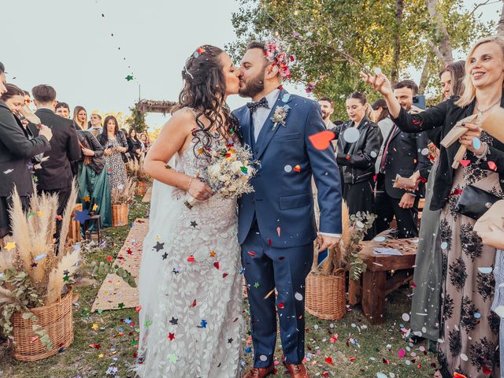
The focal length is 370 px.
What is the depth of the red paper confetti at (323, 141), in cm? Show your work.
Edges: (311, 143), (335, 134)
True span: about 16.3 cm
Apparent span = sqrt((335 - 311)^2 + (143 - 134)^2) = 26 px
Distance from the camera = focal length * true span / apparent span = 370 * 16.3 / 26 = 232.0 cm
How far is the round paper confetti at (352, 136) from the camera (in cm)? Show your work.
Edges: (342, 135), (360, 135)
True span: about 22.1 cm
Apparent span = 360 - 342 = 18 px
Distance from the camera = focal length * true span / apparent span = 370 * 22.1 / 18 = 454.3 cm
